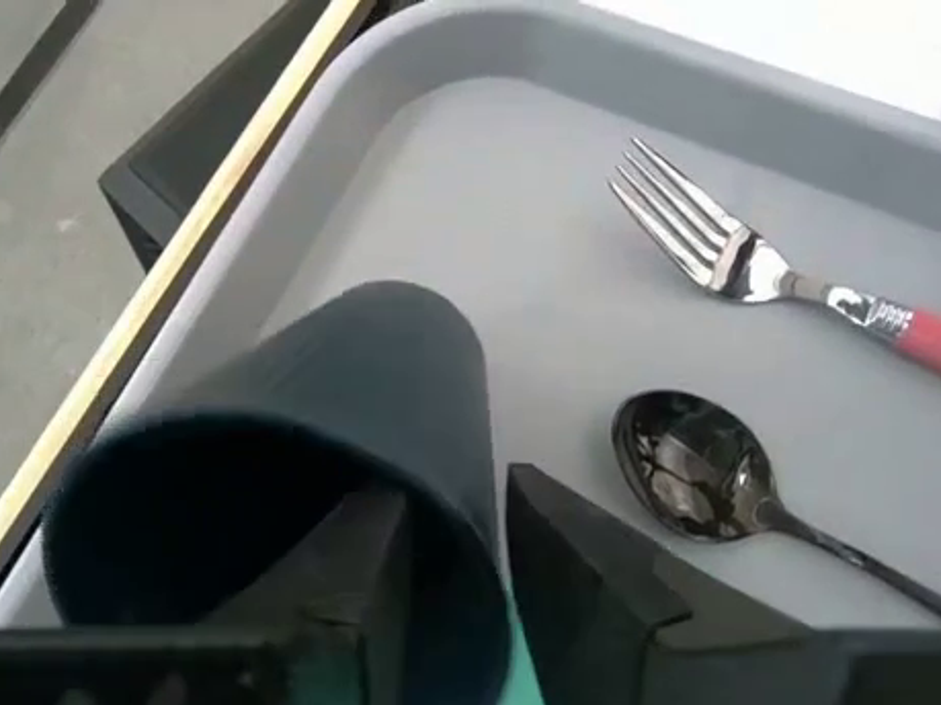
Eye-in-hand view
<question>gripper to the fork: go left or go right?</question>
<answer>For the fork, it's right.</answer>
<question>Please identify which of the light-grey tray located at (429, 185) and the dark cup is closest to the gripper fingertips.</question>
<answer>The dark cup sits closer.</answer>
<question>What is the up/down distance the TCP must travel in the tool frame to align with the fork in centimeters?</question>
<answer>Go 2 cm up.</answer>
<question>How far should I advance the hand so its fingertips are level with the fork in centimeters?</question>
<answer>The fork: 12 cm.</answer>
